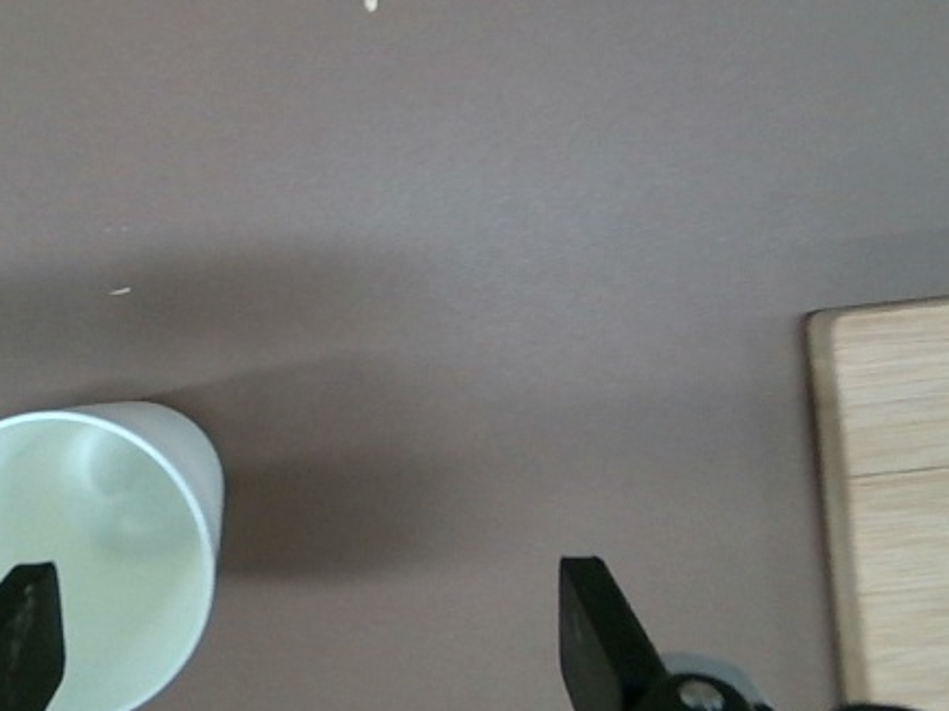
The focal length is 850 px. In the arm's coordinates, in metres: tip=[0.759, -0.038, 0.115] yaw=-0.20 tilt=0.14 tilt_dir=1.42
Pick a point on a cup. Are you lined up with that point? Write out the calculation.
Cup: at (101, 491)
Where the gripper would land: (332, 454)
Error right in the picture ≈ -0.077 m
Error up in the picture ≈ -0.012 m
Picture right, in the arm's axes = (cos(yaw), sin(yaw)) = (cos(-0.20), sin(-0.20)) = (0.980, -0.199)
Picture up, in the arm's axes = (-sin(yaw), cos(yaw)) = (0.199, 0.980)
Move = error right × picture right + error up × picture up = -0.077 × (0.980, -0.199) + (-0.012) × (0.199, 0.980) = (-0.078, 0.004) m
New position = tip + move = (0.759, -0.038) + (-0.078, 0.004) = (0.681, -0.034) m
Length of the move = √((-0.078)² + 0.004²) = 0.078 m
Lined up (within 0.02 m)? 0.078 ≥ 0.02, so no
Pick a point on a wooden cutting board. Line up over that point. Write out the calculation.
Wooden cutting board: at (934, 389)
Where the gripper would land: (332, 454)
Error right in the picture ≈ 0.195 m
Error up in the picture ≈ 0.020 m
Picture right, in the arm's axes = (cos(yaw), sin(yaw)) = (cos(-0.20), sin(-0.20)) = (0.980, -0.199)
Picture up, in the arm's axes = (-sin(yaw), cos(yaw)) = (0.199, 0.980)
Move = error right × picture right + error up × picture up = 0.195 × (0.980, -0.199) + 0.020 × (0.199, 0.980) = (0.195, -0.019) m
New position = tip + move = (0.759, -0.038) + (0.195, -0.019) = (0.954, -0.057) m
Length of the move = √(0.195² + (-0.019)²) = 0.196 m
Lined up to begin with (within 0.02 m)? 0.196 ≥ 0.02, so no
